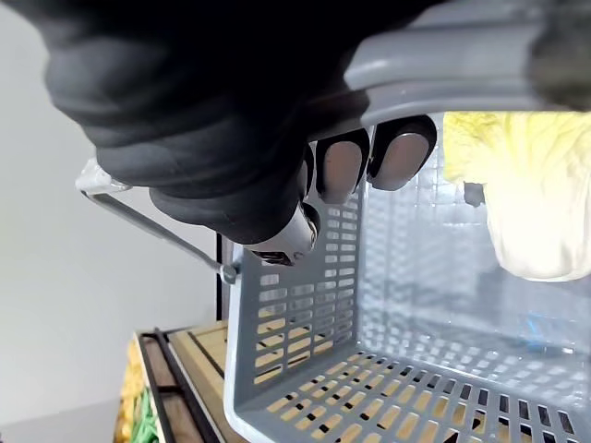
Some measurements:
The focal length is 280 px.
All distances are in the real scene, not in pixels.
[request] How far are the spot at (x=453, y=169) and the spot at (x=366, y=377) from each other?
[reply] Approximately 21.6 centimeters
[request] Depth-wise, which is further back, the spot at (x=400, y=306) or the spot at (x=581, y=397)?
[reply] The spot at (x=400, y=306)
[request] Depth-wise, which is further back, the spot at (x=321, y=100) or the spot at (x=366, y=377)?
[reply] The spot at (x=366, y=377)
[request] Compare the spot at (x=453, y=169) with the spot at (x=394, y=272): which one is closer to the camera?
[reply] The spot at (x=453, y=169)
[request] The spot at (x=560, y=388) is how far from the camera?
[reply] Approximately 22.4 centimeters
